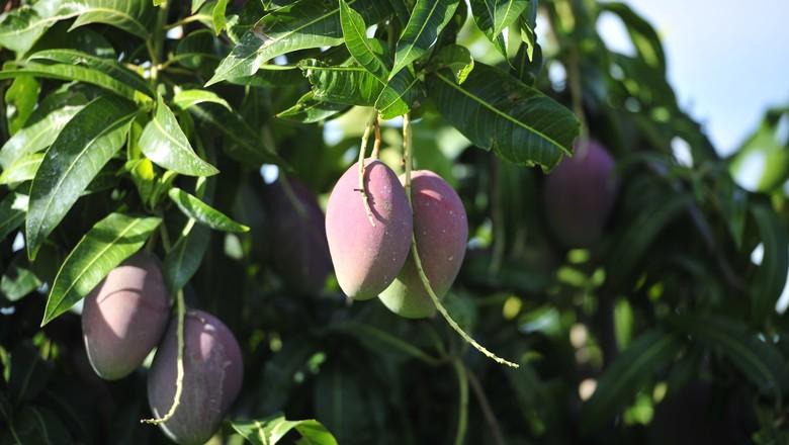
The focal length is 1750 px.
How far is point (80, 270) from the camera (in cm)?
144.1
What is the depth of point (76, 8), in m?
1.54
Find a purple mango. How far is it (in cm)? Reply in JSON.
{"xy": [364, 240], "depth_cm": 133.2}
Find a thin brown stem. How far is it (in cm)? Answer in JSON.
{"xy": [419, 261], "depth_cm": 135.8}
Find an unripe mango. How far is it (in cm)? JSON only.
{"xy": [430, 246], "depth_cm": 137.1}
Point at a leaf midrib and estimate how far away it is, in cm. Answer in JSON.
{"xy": [71, 167], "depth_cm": 144.2}
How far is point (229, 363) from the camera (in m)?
1.49
